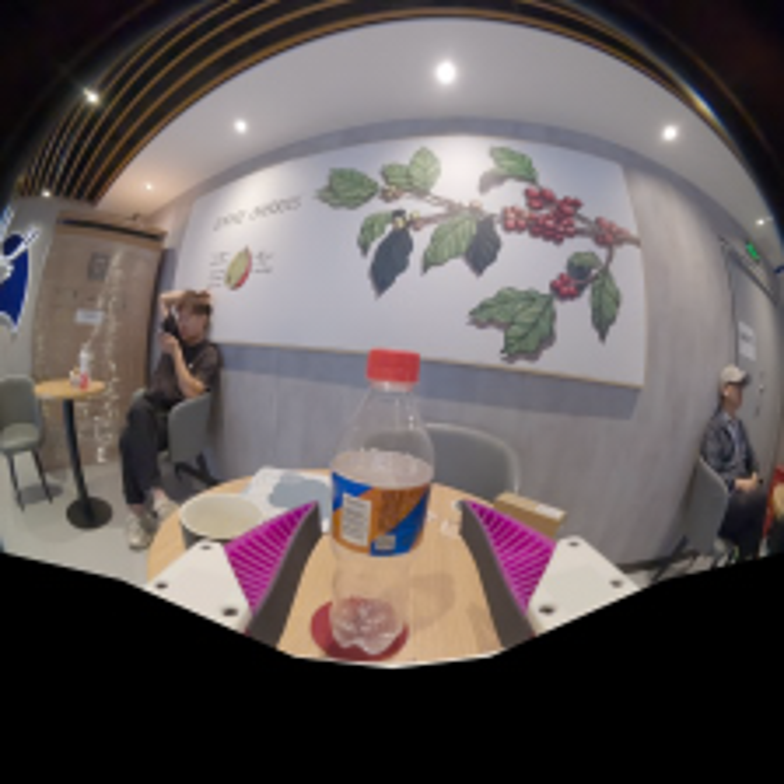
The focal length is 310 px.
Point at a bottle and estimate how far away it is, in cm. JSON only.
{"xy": [383, 467], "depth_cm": 15.4}
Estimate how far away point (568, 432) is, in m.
1.191
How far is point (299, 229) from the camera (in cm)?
145.4
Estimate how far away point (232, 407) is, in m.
1.733
